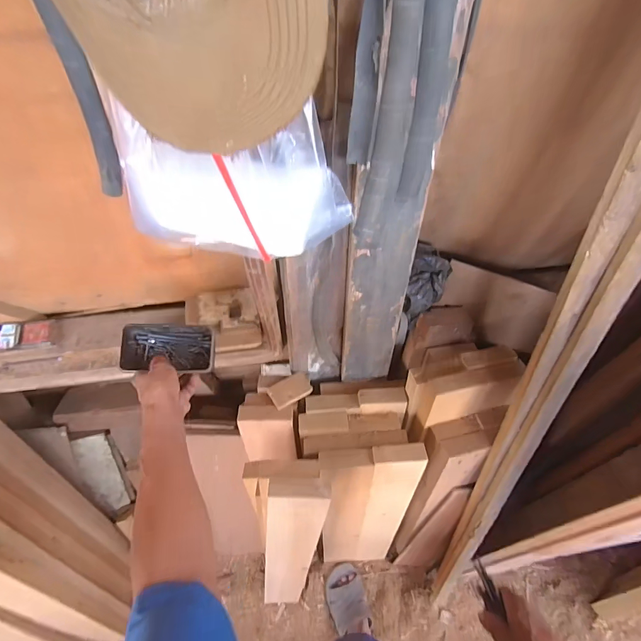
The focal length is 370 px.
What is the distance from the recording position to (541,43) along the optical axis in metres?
0.423

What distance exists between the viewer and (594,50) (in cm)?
42.7

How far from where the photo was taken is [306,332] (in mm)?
681

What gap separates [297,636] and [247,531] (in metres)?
0.331

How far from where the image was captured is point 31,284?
0.694 m

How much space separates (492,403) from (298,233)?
1.696 feet

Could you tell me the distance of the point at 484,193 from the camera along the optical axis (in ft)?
1.974

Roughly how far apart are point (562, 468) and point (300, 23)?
0.817 metres

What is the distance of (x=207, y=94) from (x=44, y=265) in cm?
59.2

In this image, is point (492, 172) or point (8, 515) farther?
point (8, 515)

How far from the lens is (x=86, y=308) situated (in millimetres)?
780

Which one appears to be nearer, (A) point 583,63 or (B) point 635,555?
(A) point 583,63

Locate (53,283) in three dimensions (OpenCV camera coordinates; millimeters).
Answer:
(-482, -65, 704)

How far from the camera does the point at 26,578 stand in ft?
2.482

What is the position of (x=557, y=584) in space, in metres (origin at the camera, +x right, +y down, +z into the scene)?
(0.791, 0.879, 1.158)

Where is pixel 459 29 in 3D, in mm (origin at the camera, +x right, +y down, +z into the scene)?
(130, -268, 352)

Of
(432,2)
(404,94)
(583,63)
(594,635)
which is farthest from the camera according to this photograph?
(594,635)

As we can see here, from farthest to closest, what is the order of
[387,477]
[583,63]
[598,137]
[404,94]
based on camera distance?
[387,477], [598,137], [583,63], [404,94]

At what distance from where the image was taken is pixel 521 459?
64.9 centimetres

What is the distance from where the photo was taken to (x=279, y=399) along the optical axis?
73.0cm

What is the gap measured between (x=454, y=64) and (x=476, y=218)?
31.8cm

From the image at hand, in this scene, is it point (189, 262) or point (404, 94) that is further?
point (189, 262)

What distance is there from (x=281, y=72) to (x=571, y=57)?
16.31 inches
